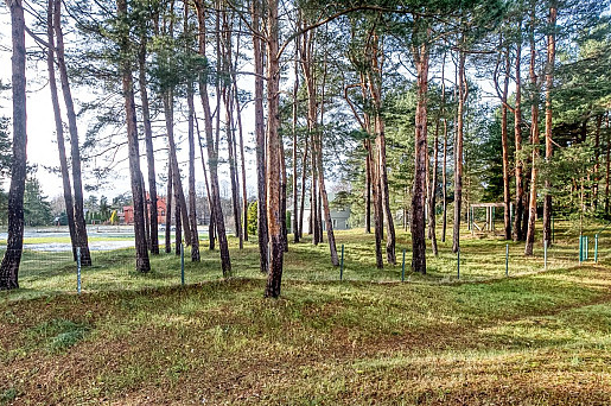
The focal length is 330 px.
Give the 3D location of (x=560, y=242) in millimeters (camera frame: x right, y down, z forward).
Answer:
(13878, 2230, 17622)

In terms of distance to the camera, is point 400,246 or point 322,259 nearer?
point 322,259

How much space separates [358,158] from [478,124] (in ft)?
29.3

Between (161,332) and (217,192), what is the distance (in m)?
6.92

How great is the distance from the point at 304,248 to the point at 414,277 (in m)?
7.42

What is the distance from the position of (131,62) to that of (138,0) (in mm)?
1701

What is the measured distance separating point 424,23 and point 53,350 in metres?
8.01

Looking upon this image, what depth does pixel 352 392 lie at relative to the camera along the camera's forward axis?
3.45 meters

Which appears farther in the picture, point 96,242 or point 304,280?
point 96,242

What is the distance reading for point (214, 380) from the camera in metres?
4.04

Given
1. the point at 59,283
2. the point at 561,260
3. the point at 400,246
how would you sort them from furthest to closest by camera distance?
the point at 400,246 > the point at 561,260 > the point at 59,283

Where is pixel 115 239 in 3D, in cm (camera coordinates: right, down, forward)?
(-1534, 302, 2620)

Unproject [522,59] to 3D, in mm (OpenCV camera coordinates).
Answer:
(10090, -6574, 15631)

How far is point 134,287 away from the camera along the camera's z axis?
707 cm

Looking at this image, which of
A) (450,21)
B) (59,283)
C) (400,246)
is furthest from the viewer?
(400,246)

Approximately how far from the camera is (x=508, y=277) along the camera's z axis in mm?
10244

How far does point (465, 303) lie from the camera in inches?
298

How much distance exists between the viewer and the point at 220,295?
279 inches

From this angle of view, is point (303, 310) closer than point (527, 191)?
Yes

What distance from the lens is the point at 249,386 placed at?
3836 millimetres

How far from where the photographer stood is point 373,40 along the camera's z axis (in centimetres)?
1077

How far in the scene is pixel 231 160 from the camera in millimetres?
13459

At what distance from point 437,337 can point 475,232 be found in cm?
1839
